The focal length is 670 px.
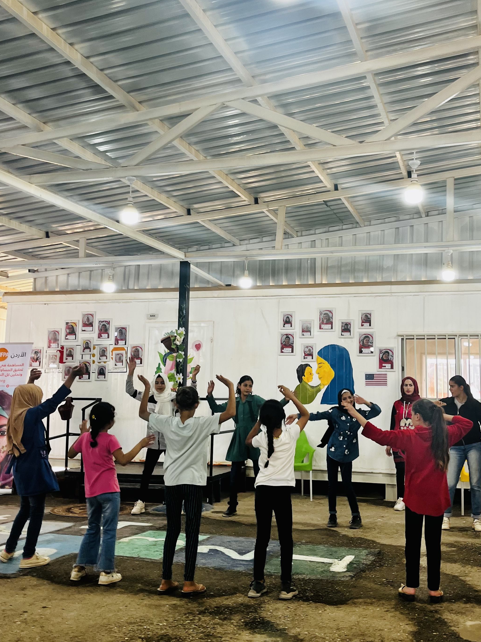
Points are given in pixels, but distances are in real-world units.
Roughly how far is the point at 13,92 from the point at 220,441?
6708 millimetres

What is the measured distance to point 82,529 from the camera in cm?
763

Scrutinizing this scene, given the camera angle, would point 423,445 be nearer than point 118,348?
Yes

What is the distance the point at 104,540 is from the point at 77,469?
542 centimetres

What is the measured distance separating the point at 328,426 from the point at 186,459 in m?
3.47

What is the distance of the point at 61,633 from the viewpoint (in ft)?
14.1

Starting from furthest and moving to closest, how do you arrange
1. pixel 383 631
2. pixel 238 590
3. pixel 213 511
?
pixel 213 511
pixel 238 590
pixel 383 631

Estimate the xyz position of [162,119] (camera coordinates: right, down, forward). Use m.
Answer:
(-0.81, -2.09, 6.99)

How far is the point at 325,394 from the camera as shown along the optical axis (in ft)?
35.2

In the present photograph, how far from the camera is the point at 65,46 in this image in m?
5.45

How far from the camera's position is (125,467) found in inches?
432

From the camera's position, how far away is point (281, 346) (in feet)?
36.5

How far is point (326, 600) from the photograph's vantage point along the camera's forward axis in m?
4.95

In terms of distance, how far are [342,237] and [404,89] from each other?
5.02 meters

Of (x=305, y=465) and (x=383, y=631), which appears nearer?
(x=383, y=631)

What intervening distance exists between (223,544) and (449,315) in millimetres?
5359

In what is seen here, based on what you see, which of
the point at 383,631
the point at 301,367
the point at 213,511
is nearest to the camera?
the point at 383,631

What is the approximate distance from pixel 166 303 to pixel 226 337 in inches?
52.3

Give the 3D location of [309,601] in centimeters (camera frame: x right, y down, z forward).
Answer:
(50, 205, 494)

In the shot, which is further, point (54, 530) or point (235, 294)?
point (235, 294)

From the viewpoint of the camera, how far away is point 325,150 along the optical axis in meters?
6.28

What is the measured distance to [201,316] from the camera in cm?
1174

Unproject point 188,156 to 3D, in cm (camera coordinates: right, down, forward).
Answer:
(-61, -196, 802)
